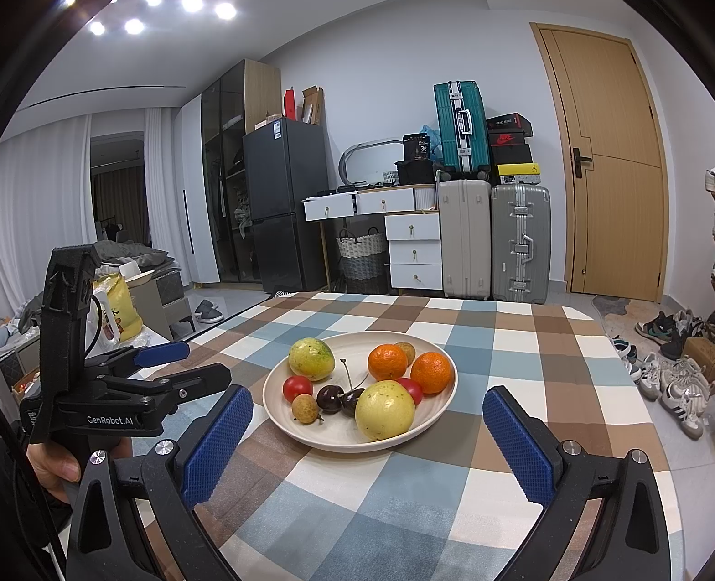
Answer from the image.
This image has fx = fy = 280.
the point at x=357, y=301 depth (from camera): 21.4 in
camera range to the point at x=200, y=220: 107.0 in
the point at x=579, y=376 ↔ the point at x=357, y=301 distance: 16.1 in
